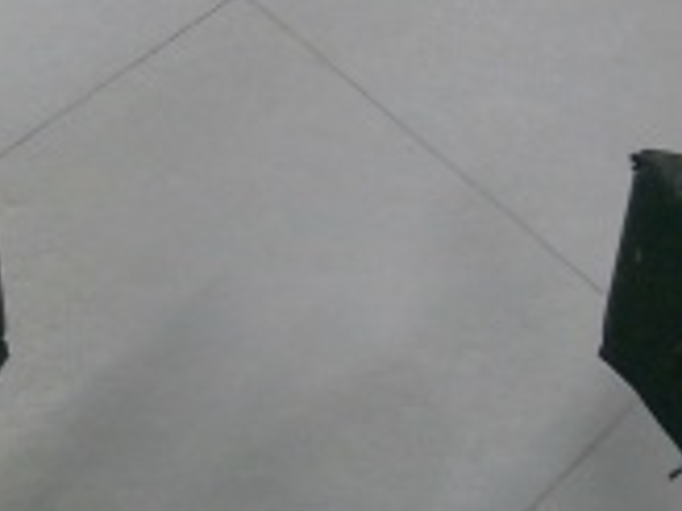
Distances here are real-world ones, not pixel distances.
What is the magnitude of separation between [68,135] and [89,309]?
0.104 ft

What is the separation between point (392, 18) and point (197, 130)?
4.0cm

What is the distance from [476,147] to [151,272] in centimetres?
5.5

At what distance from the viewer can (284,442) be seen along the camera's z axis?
0.399 feet

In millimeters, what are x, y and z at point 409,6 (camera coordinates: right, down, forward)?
(11, -43, 160)

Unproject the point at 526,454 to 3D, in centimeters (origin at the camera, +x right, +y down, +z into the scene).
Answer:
(2.4, 2.7, 12.3)

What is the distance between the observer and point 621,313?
10.3 centimetres

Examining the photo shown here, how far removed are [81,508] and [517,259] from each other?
0.236 ft

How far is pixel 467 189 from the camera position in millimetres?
143

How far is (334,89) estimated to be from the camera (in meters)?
0.150

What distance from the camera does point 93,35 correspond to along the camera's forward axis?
0.153 metres

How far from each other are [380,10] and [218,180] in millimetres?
44

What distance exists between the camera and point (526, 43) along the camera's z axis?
157 mm

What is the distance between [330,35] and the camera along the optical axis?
0.511ft

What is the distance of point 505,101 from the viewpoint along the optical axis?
0.496 ft

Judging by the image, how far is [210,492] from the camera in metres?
0.118

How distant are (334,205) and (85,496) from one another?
57 mm

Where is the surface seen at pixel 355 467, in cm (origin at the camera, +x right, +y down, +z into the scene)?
(0.2, 2.8, 12.1)
